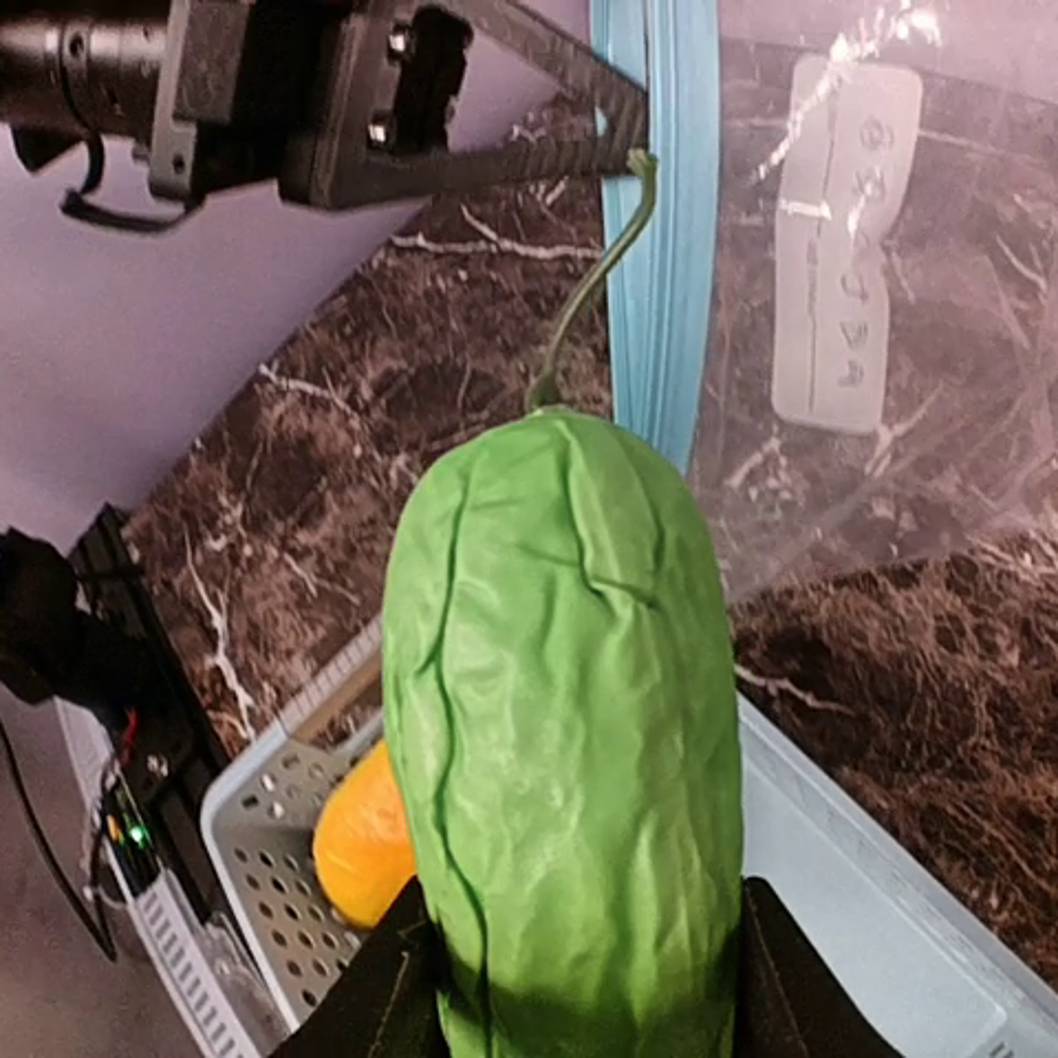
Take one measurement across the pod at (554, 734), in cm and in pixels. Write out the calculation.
Physical size ≈ 3.8 cm
Endpoints: (383, 739), (736, 729)
Size in pixels = √((736 − 383)² + (739 − 729)²) = 353 px
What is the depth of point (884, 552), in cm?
32.5
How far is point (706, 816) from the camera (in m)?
0.074
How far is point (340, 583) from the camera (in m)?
0.439
